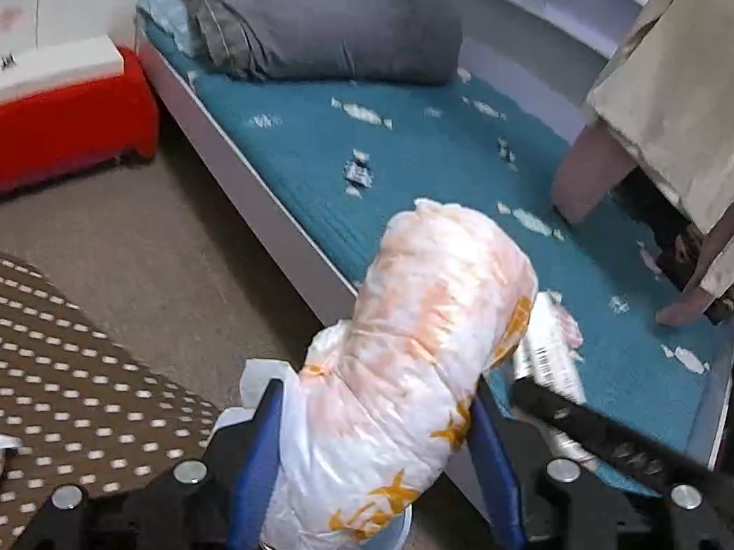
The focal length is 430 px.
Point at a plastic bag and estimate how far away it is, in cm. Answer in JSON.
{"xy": [413, 372], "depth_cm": 10.0}
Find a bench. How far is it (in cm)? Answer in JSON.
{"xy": [41, 372], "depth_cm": 16.2}
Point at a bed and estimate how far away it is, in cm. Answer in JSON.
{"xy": [441, 161], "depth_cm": 102.6}
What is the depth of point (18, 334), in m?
0.168
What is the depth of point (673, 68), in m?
0.562
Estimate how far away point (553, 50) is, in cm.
138.7
